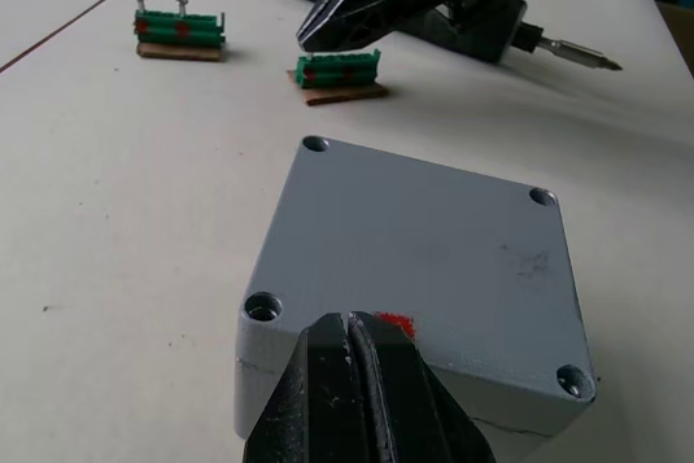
Q: how long the small green holder is?
A: I make the small green holder about 4.4 centimetres.
Q: The lid or the small green holder, which one's closer?
A: Going with the lid.
